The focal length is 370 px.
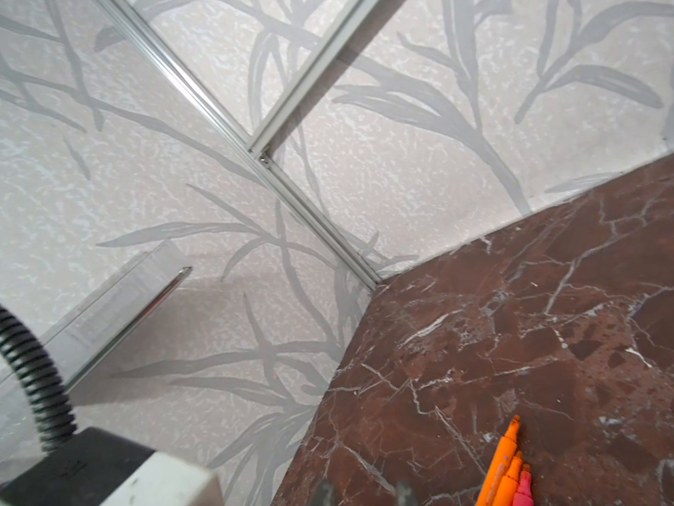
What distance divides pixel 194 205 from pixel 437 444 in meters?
0.58

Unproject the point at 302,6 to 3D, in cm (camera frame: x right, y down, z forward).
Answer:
(-5.0, -34.9, 60.3)

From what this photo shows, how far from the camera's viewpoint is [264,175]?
82.6 centimetres

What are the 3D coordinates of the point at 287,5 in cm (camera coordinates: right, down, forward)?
(-7.4, -35.6, 61.2)

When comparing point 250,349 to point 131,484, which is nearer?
point 131,484

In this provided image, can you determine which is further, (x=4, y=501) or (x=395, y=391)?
(x=395, y=391)

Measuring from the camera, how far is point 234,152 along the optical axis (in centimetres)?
81.7

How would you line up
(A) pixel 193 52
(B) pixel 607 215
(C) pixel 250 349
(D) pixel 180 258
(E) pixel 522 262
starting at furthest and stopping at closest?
(A) pixel 193 52 → (C) pixel 250 349 → (D) pixel 180 258 → (E) pixel 522 262 → (B) pixel 607 215

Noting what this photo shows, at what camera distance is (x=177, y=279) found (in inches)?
22.04

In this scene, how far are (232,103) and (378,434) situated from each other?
648mm

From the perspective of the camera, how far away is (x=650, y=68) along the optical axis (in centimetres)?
44.6

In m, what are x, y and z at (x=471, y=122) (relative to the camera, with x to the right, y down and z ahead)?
(0.213, -0.189, 0.588)

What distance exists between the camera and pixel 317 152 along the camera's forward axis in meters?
0.77

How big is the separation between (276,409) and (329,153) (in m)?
0.48

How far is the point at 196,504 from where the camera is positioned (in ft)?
0.30

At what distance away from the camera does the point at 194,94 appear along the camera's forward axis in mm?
782

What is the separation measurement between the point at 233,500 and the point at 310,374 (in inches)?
9.73

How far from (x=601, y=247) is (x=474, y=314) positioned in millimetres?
175

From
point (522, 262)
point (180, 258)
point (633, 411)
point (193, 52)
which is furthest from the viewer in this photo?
point (193, 52)

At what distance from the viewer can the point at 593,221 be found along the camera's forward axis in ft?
1.53

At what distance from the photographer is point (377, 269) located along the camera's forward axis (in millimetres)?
890

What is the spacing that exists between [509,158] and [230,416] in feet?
2.04

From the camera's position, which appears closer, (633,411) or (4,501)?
(4,501)
